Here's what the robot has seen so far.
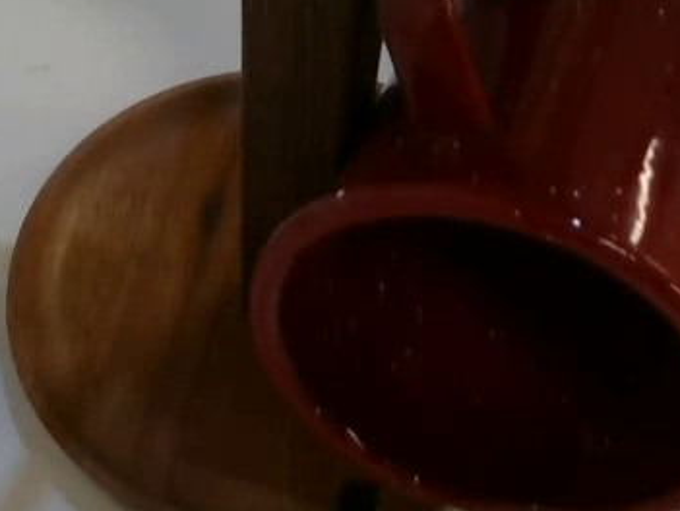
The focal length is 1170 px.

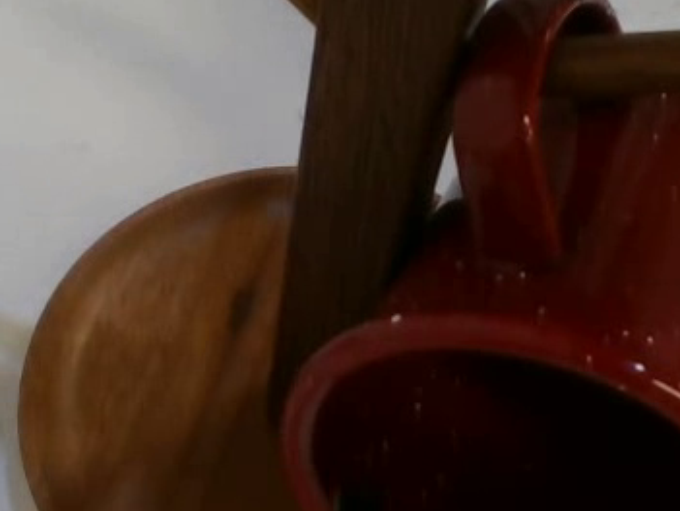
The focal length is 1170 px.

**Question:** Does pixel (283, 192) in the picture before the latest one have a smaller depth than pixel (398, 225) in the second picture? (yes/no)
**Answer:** no

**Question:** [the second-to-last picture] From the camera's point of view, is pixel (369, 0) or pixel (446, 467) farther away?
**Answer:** pixel (446, 467)

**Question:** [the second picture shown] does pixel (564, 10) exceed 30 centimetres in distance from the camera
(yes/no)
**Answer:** no

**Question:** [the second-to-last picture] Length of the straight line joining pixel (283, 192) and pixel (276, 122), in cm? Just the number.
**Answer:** 1.9

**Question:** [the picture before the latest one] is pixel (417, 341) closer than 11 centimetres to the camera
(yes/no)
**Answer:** no

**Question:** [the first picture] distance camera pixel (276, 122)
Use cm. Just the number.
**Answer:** 23.5

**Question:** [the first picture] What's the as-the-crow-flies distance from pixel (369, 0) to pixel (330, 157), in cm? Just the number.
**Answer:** 3.8

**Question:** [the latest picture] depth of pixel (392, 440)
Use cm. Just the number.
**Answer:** 24.5

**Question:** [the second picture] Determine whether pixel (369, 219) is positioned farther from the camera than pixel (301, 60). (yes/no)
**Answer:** no

